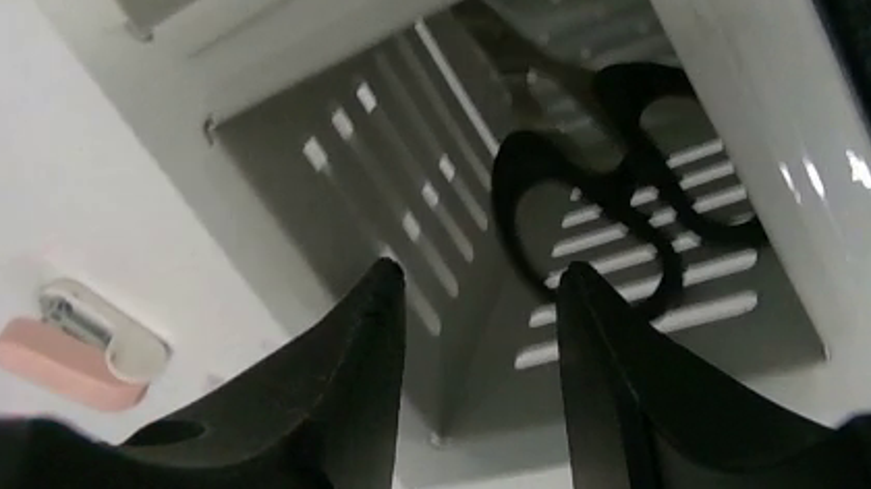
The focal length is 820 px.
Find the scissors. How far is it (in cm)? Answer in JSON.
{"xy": [511, 56], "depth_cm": 22.0}
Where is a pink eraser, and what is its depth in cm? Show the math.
Location: (32, 351)
Endpoints: (1, 334), (137, 399)
Apparent span = sqrt((137 - 1)**2 + (399 - 334)**2) = 151 px
Actual span ~ 6.2 cm
Distance = focal length * actual span / apparent span = 820 * 6.2 / 151 = 33.7 cm
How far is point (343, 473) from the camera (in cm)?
8.8
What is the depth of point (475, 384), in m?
0.16
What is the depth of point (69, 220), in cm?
34.7
